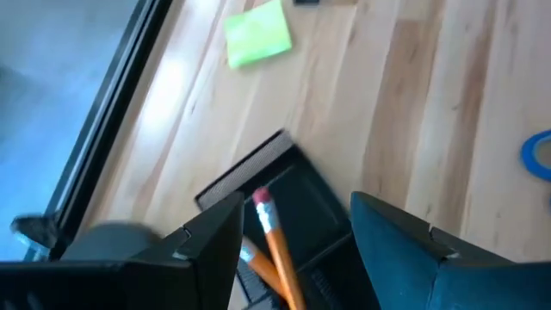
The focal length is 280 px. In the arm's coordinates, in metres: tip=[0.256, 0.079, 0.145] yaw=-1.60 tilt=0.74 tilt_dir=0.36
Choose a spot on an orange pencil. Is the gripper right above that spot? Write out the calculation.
Orange pencil: at (251, 255)
Going straight down, the gripper lands at: (345, 231)
Error right in the image ≈ -0.037 m
Error up in the image ≈ -0.019 m
Image right, in the arm's axes = (cos(yaw), sin(yaw)) = (cos(-1.60), sin(-1.60)) = (-0.029, -1.000)
Image up, in the arm's axes = (-sin(yaw), cos(yaw)) = (1.000, -0.029)
Move = error right × image right + error up × image up = -0.037 × (-0.029, -1.000) + (-0.019) × (1.000, -0.029) = (-0.018, 0.038) m
Target = tip + move = (0.256, 0.079) + (-0.018, 0.038) = (0.238, 0.117) m
Distance to move = √((-0.018)² + 0.038²) = 0.042 m
Lined up (within 0.02 m)? 0.042 ≥ 0.02, so no
